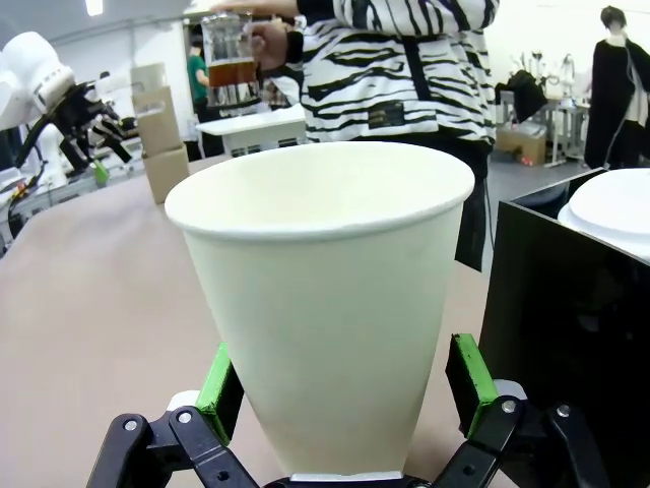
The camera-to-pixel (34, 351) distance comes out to twenty-eight centimetres.
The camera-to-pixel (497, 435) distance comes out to eight centimetres.
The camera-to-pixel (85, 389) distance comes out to twenty-four centimetres.
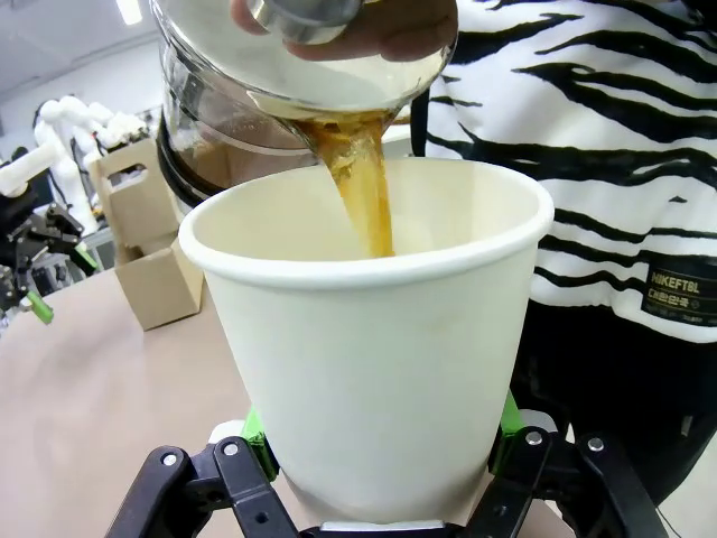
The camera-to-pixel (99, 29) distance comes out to three hundred sixty-six centimetres.
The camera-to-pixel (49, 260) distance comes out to one hundred sixty-five centimetres.
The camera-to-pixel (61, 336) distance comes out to fifty-one centimetres.
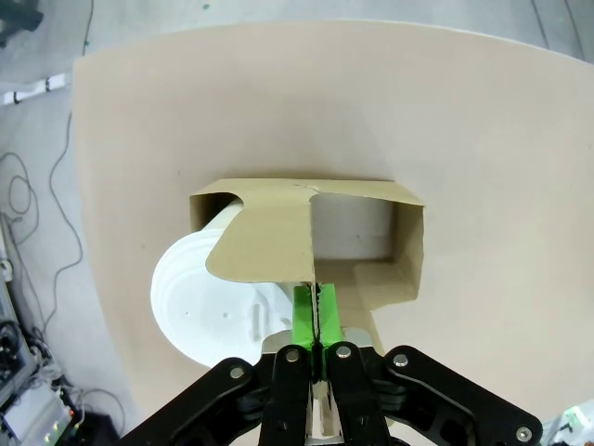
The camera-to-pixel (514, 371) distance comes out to thirty-nine centimetres.
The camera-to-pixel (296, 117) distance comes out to thirty-one centimetres.
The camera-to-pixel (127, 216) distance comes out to thirty-four centimetres.
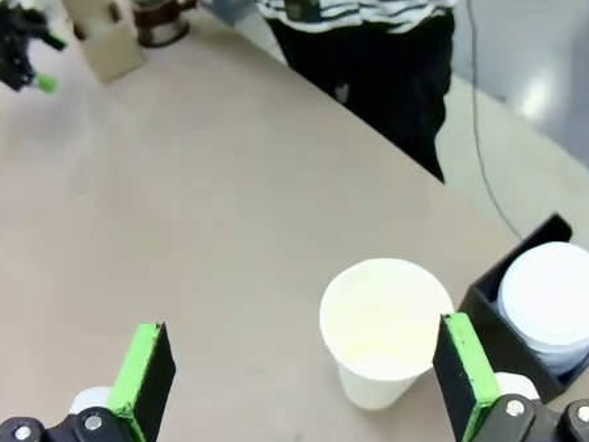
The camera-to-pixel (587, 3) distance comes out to two hundred thirty centimetres.
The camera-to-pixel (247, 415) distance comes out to forty-four centimetres.
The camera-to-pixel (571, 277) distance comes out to thirty-two centimetres.
